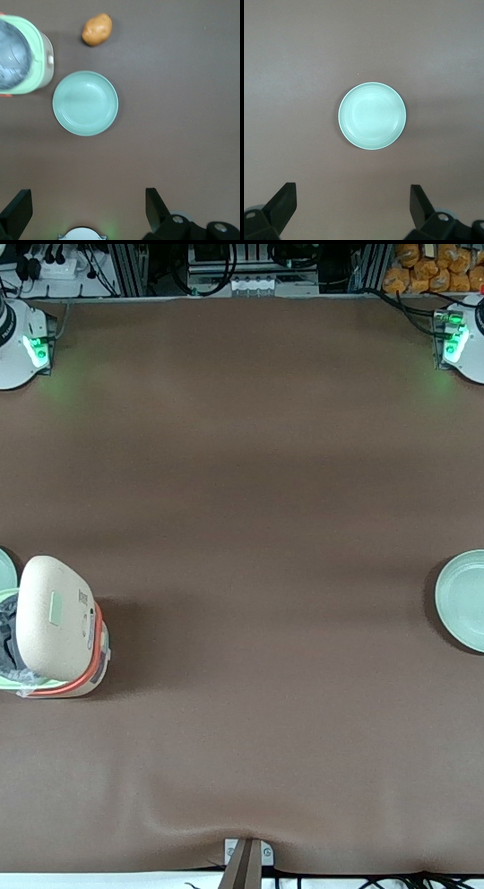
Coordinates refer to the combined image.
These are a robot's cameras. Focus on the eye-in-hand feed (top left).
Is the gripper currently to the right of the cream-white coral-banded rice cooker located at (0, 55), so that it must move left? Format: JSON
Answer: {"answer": true}
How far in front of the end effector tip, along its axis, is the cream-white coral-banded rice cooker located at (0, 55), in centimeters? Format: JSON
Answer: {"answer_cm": 25.6}
